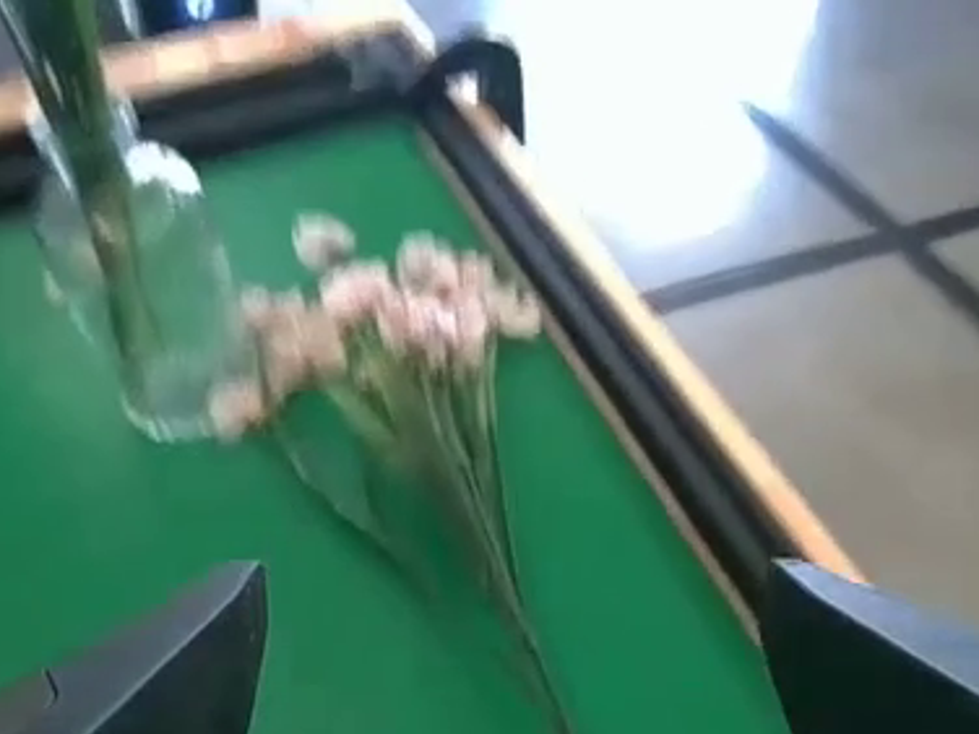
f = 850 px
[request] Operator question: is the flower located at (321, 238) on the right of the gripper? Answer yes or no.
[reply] No.
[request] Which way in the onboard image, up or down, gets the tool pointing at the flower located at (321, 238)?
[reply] Up.
